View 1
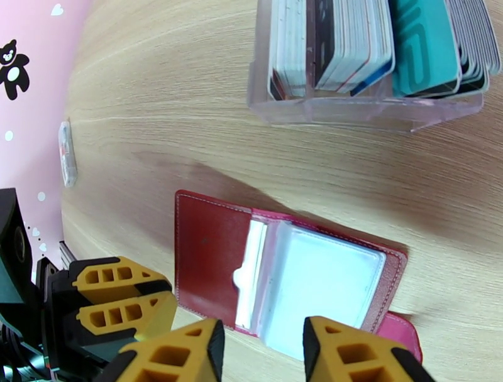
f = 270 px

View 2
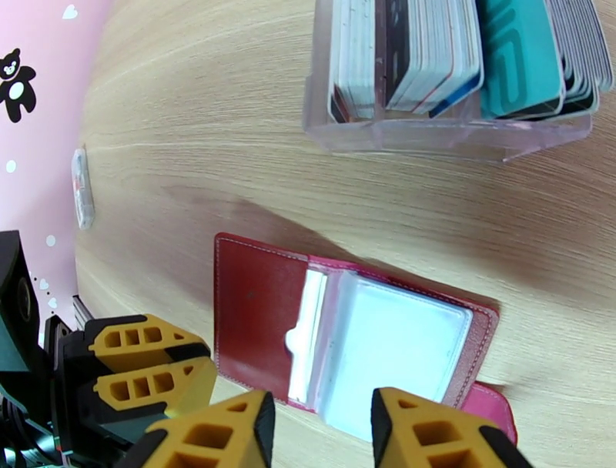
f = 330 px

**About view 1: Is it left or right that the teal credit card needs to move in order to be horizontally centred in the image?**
left

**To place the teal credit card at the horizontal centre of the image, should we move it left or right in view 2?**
left

